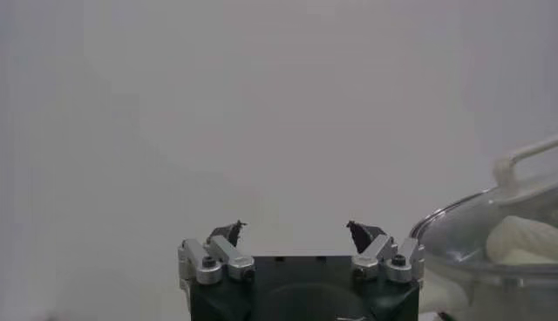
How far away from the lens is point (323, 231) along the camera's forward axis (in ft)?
1.932

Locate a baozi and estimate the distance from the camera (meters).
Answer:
(522, 240), 0.327 meters

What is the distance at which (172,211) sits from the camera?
57.6cm

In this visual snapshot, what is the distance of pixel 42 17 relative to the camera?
1.811ft

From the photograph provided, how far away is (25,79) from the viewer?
0.556 m

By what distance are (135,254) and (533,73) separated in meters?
0.909

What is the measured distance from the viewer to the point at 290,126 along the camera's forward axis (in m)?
0.582

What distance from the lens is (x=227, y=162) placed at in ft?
1.898

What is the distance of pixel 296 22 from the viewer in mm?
580

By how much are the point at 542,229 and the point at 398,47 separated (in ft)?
1.361

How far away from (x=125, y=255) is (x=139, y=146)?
8.80 inches

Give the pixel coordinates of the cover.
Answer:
(462, 228)

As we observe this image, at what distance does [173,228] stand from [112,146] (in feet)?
0.664

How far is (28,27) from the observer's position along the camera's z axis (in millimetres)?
551

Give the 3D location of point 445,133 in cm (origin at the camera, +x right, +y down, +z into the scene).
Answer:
(34.7, -6.5, 59.7)

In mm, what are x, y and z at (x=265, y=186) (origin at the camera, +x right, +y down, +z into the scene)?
(-27, 42, 582)
